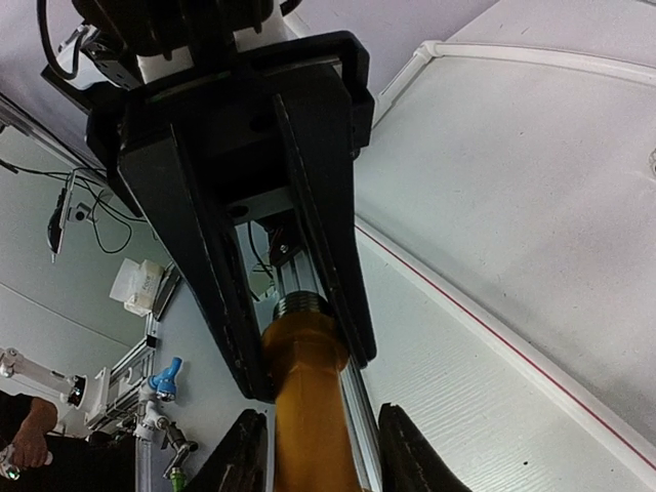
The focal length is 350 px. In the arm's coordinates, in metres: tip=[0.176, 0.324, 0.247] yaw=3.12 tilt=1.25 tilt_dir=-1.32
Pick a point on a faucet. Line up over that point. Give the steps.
Faucet: at (308, 410)
Spot straight below the gripper: (328, 423)
Offset right in the picture ~ 0.009 m (as if seen from straight overhead; perspective puts the point's pixel left of the landing spot)
Offset up in the picture ~ 0.000 m
Picture right, in the arm's axes = (cos(yaw), sin(yaw)) = (cos(3.12), sin(3.12)) = (-1.000, 0.022)
Picture up, in the arm's axes = (-sin(yaw), cos(yaw)) = (-0.022, -1.000)
Move = offset right * picture right + offset up * picture up = 0.009 * (-1.000, 0.022) + 0.000 * (-0.022, -1.000) = (-0.009, 0.000) m
Goal = tip + move = (0.176, 0.324) + (-0.009, 0.000) = (0.167, 0.324) m
Length of the move = sqrt((-0.009)**2 + 0.000**2) = 0.009 m
Lined up before the move (within 0.02 m)? 0.009 < 0.02, so yes
